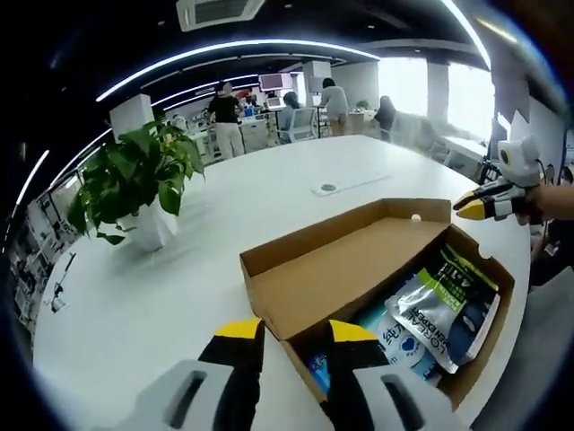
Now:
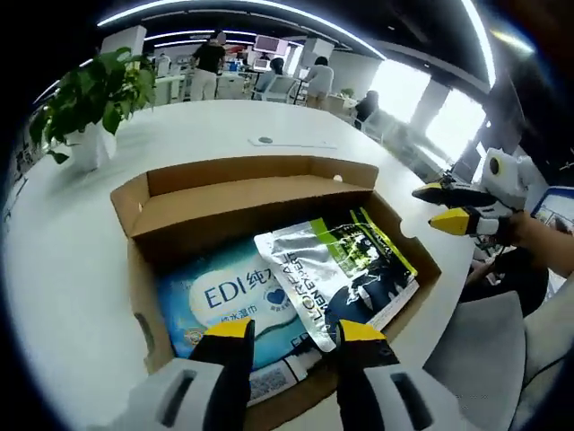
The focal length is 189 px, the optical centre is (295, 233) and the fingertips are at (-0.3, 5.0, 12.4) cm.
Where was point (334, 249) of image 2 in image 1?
[440, 292]
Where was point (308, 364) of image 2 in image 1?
[432, 386]
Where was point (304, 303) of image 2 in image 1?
[433, 344]
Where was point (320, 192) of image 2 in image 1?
[418, 246]
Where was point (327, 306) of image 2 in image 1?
[447, 340]
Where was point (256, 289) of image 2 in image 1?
[392, 344]
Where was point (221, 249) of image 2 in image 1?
[355, 319]
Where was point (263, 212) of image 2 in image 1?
[385, 282]
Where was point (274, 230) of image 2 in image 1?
[396, 292]
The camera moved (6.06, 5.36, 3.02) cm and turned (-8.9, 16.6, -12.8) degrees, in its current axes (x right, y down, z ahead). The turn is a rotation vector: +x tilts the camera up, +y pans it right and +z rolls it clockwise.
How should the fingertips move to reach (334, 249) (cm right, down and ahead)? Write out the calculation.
Match in image 1: (440, 292)
Lens distortion: too large to triangulate
Depth ≈ 18.8 cm
Right of the camera = (x - centre x) × depth / focal length = (334 - 295) × 18.8 / 189 = 3.9 cm
Down from the camera = (y - centre y) × depth / focal length = (249 - 233) × 18.8 / 189 = 1.6 cm
From the fingertips = (right, down, depth) - fingertips = (3.9, 1.6, 18.8) - (-0.3, 5.0, 12.4) = (4.2, -3.4, 6.4) cm
Would closing now pinch that exact spot? no
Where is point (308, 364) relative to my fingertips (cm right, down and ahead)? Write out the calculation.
Match in image 1: (432, 386)
Lens distortion: too large to triangulate
Depth ≈ 14.3 cm
Right of the camera ≈ 1.1 cm
Down from the camera ≈ 11.9 cm
From the fingertips = (right, down, depth) - fingertips = (1.1, 11.9, 14.3) - (-0.3, 5.0, 12.4) = (1.4, 6.9, 1.9) cm
Would closing now pinch that exact spot? no
